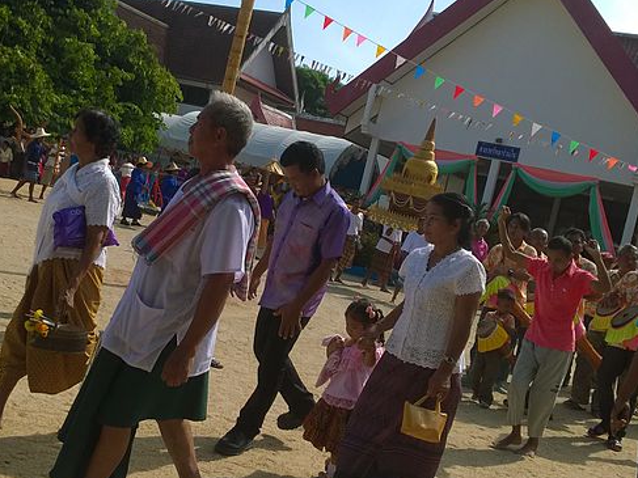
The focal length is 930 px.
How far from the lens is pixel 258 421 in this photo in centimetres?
557

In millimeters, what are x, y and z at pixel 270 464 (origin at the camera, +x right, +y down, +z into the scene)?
(-285, 1320, 5475)

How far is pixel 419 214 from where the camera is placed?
1717 cm

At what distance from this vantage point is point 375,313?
5.46 meters

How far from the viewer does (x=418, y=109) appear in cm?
2310

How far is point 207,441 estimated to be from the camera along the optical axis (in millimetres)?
5632

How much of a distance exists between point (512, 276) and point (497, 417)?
136cm

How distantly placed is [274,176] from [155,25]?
1584cm

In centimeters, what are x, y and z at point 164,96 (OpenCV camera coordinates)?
(-470, -434, 2809)

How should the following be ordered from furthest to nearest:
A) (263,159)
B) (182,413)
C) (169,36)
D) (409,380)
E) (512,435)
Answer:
(169,36)
(263,159)
(512,435)
(409,380)
(182,413)

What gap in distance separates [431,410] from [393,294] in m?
12.7

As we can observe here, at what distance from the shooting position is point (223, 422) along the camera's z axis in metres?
6.14

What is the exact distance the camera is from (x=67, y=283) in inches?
186

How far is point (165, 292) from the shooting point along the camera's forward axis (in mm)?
3666

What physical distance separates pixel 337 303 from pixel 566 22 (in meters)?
10.6

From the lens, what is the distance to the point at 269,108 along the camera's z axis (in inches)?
1392

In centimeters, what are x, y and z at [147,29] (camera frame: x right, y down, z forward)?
(-662, -808, 3559)

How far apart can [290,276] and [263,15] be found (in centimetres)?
3465

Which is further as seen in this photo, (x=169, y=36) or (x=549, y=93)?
(x=169, y=36)

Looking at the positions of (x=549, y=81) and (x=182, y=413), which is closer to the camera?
(x=182, y=413)

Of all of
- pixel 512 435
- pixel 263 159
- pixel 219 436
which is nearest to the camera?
pixel 219 436

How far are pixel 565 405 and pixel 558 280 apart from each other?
3.37 m

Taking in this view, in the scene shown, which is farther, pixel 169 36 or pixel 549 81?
pixel 169 36
